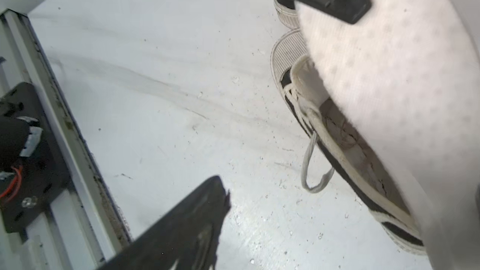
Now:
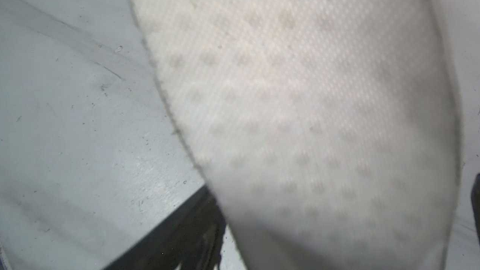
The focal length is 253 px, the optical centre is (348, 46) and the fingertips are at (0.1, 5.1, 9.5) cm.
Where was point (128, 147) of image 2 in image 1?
[219, 173]
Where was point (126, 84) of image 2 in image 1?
[210, 122]
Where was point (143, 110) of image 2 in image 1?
[226, 141]
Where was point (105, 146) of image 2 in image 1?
[203, 174]
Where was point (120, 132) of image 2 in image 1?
[212, 161]
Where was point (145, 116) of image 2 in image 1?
[228, 145]
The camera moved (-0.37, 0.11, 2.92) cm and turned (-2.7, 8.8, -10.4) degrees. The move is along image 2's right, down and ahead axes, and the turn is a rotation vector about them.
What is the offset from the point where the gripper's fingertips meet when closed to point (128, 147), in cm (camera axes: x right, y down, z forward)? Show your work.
In image 1: (219, 173)
Lens distortion: small, but non-square pixels can throw off triangulation
Estimated depth ≈ 22.5 cm
Right of the camera ≈ -19.7 cm
Down from the camera ≈ 8.4 cm
Offset = (right, down, depth) − fingertips = (-19.7, 8.4, 22.5) − (0.1, 5.1, 9.5) = (-19.8, 3.3, 13.0) cm
Between the fingers? no
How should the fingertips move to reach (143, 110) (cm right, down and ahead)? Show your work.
In image 1: (226, 141)
Lens distortion: small, but non-square pixels can throw off triangulation
Estimated depth ≈ 23.9 cm
Right of the camera ≈ -19.4 cm
Down from the camera ≈ 5.7 cm
Offset = (right, down, depth) − fingertips = (-19.4, 5.7, 23.9) − (0.1, 5.1, 9.5) = (-19.5, 0.6, 14.4) cm
Between the fingers? no
